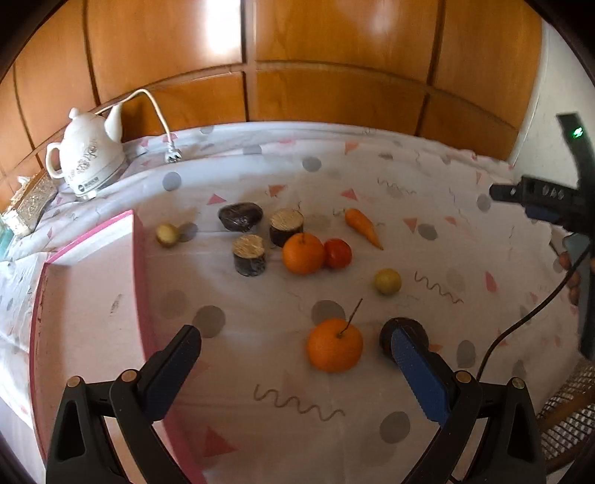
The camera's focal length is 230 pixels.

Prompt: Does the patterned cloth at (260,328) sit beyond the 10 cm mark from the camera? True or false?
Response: True

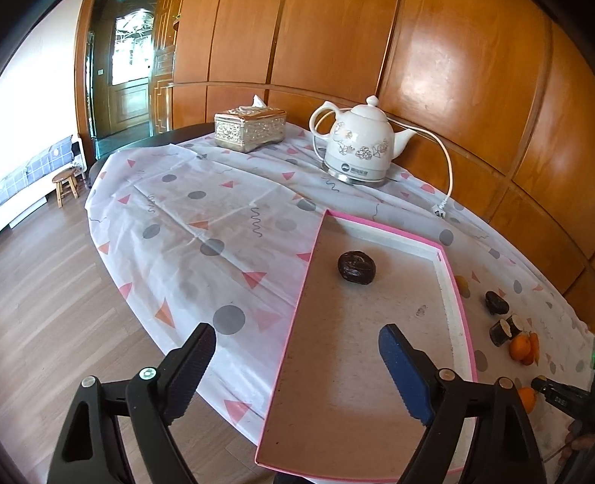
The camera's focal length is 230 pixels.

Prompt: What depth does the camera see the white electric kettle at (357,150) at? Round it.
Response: ~43 cm

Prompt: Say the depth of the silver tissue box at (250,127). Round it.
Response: ~51 cm

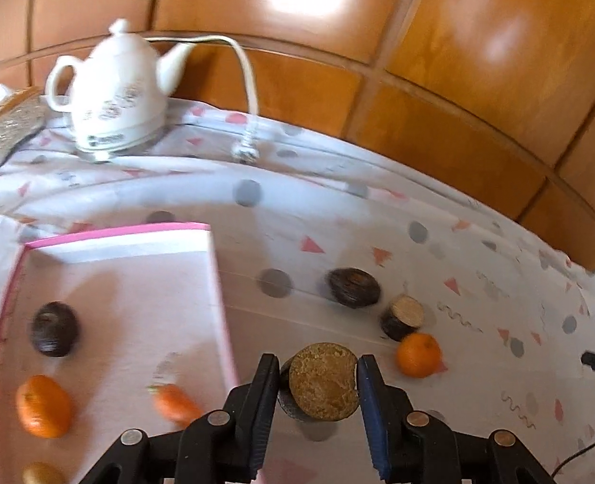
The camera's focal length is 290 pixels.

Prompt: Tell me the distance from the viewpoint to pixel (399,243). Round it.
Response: ~35 cm

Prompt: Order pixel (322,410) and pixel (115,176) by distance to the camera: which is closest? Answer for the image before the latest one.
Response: Pixel (322,410)

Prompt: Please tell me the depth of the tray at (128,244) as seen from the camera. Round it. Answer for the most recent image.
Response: ~23 cm

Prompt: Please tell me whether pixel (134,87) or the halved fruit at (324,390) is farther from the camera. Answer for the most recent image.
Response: Pixel (134,87)

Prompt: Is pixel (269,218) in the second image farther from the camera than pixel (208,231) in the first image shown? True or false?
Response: True

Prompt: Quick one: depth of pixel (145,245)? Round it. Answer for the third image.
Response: ~23 cm

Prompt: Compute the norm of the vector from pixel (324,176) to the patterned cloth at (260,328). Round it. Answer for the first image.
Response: ~25 cm

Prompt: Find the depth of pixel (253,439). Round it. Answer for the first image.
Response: ~13 cm

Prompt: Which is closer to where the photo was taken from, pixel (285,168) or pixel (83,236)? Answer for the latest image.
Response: Pixel (83,236)

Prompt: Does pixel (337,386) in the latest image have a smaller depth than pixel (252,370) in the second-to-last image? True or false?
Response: True

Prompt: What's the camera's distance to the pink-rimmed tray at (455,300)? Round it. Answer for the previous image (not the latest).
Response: ~23 cm

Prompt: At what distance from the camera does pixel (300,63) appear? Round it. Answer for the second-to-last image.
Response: ~56 cm

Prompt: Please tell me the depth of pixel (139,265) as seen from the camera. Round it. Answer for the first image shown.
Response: ~19 cm

